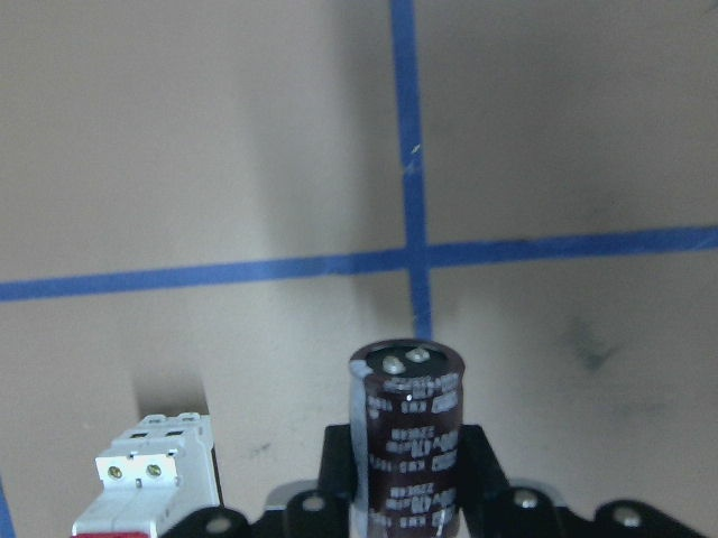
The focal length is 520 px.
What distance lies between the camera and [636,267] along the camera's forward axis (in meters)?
0.232

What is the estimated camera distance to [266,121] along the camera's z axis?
9.12 inches

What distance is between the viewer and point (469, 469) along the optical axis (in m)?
0.135

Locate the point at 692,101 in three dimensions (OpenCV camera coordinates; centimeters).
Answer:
(13.9, -7.1, 21.8)

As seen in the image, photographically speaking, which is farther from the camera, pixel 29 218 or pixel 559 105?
pixel 29 218

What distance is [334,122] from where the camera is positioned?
0.754 feet

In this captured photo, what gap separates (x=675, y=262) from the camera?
0.758ft

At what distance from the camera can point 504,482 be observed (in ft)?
0.402

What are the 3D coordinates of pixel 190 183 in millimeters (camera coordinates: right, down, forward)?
(-80, -39, 239)

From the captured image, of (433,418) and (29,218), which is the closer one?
(433,418)

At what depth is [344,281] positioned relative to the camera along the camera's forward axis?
0.796 ft

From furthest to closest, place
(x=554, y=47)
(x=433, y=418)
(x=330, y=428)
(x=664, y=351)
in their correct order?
(x=664, y=351) > (x=554, y=47) > (x=330, y=428) > (x=433, y=418)

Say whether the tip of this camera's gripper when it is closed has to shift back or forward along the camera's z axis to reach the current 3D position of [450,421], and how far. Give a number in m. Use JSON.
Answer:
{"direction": "back", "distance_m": 0.028}

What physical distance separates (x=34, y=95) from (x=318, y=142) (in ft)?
0.435

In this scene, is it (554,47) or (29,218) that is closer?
(554,47)

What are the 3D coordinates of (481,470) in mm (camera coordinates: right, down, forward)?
(29, 50, 129)

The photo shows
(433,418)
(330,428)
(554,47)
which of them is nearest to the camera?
(433,418)

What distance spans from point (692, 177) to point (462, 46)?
0.115 metres

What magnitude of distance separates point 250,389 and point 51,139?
150 millimetres

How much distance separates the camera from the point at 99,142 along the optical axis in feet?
0.783

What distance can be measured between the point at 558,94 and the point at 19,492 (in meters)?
0.336

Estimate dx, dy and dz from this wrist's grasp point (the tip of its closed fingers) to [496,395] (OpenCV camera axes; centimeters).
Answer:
(5.1, 0.2, 8.7)

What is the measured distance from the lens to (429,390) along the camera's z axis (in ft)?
0.416

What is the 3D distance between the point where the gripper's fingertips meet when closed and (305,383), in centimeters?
10.1

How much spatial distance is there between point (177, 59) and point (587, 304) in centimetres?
21.4

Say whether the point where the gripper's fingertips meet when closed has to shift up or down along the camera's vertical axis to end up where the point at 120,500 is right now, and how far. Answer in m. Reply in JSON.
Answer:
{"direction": "down", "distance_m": 0.039}

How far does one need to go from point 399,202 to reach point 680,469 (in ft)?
0.611
